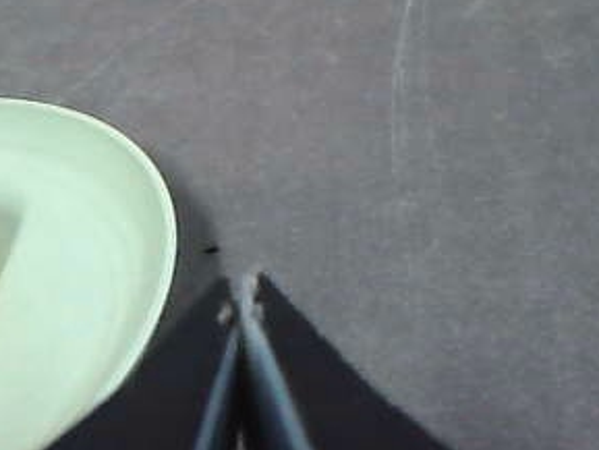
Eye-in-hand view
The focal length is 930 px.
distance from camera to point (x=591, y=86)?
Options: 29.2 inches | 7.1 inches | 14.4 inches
14.4 inches
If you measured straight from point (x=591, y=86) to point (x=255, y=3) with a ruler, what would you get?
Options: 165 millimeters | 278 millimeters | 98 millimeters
165 millimeters
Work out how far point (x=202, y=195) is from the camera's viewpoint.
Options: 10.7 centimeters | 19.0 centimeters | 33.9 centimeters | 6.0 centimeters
33.9 centimeters
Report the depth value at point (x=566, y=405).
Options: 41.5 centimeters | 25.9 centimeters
25.9 centimeters
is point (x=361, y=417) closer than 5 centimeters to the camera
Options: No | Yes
No
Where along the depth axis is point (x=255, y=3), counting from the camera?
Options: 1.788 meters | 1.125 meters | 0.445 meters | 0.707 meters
0.445 meters
